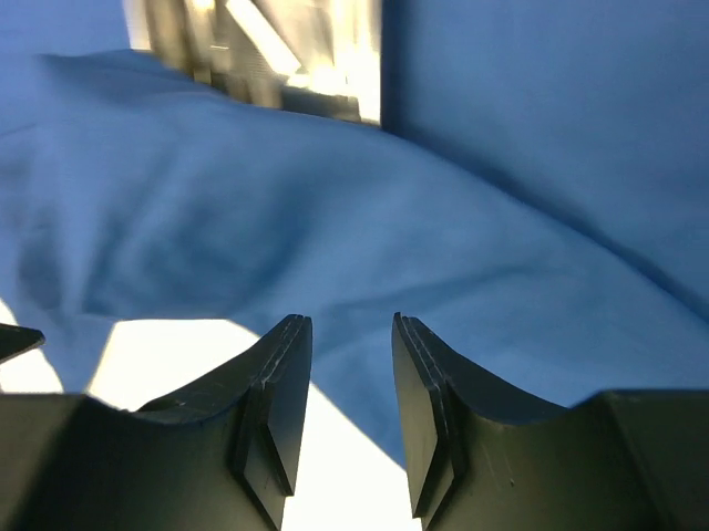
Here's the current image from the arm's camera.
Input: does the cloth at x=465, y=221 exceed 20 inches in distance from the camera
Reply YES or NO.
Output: NO
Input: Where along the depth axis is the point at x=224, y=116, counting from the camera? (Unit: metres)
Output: approximately 0.289 metres
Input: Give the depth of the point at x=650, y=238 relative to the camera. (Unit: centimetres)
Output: approximately 20.4 centimetres
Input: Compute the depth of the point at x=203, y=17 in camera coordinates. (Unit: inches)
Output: approximately 10.6 inches
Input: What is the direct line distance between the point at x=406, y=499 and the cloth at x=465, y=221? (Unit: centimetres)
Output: approximately 22.8 centimetres
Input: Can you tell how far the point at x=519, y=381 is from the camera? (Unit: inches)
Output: approximately 10.1 inches
